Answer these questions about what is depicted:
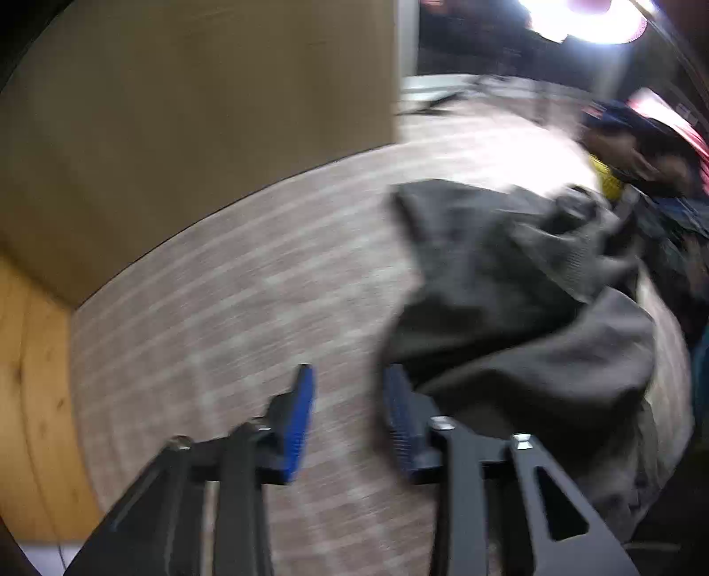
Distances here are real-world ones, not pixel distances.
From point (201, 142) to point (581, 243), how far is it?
36.2 centimetres

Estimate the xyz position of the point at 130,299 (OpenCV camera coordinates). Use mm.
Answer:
(-270, 1, 252)

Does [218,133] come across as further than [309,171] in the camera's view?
No

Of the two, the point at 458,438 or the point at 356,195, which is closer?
the point at 458,438

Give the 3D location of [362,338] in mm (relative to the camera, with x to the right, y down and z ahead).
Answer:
(9, 32, 216)

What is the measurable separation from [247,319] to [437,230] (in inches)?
7.33

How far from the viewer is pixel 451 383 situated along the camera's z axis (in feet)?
0.55

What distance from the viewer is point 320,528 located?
15.7 centimetres

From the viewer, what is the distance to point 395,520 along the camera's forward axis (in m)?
0.15

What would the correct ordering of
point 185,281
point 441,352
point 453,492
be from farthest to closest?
1. point 185,281
2. point 441,352
3. point 453,492

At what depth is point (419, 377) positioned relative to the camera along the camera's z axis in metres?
0.18

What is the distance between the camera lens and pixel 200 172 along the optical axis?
0.23 metres

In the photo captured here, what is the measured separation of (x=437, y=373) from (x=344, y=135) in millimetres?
271

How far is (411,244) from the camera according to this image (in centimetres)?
24.2

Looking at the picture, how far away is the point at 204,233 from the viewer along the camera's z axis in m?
0.27

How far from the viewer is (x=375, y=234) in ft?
0.83

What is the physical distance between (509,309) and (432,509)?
6.50 inches

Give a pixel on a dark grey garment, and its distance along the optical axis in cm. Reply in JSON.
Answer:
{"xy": [523, 301], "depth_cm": 18.1}
